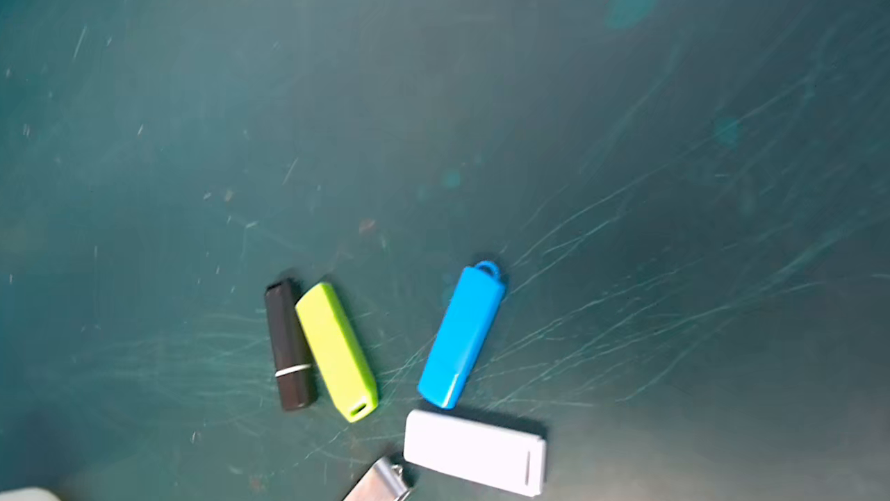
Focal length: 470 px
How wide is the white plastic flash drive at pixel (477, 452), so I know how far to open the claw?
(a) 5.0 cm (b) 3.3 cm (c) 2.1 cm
(c)
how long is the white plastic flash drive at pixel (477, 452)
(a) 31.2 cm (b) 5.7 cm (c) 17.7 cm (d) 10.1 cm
(b)
